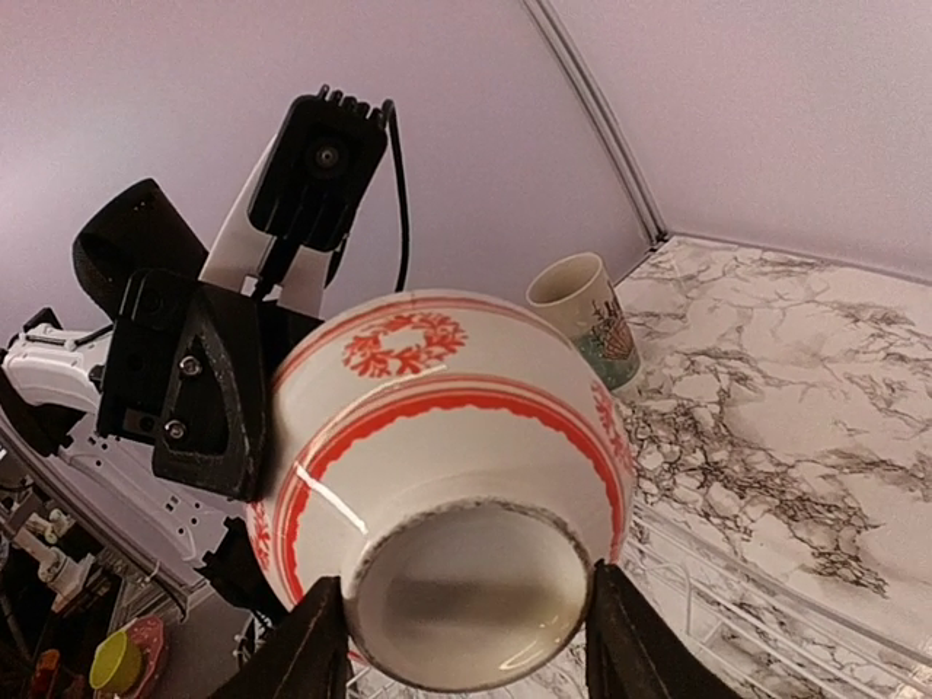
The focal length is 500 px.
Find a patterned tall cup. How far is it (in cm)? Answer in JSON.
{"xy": [590, 312], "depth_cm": 50.1}
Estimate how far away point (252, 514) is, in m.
0.112
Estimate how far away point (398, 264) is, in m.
0.695
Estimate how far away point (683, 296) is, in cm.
61.4
